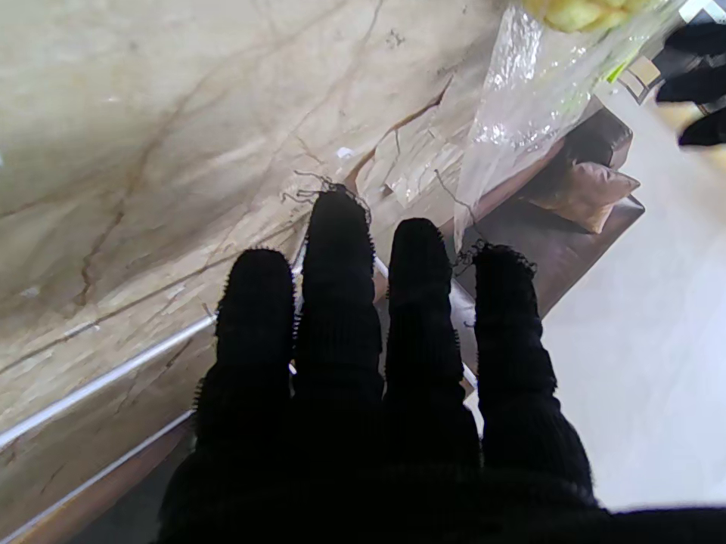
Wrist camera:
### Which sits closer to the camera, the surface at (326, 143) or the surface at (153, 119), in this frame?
the surface at (153, 119)

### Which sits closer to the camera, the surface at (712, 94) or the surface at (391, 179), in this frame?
the surface at (712, 94)

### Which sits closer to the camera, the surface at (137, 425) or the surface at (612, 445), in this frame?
the surface at (137, 425)

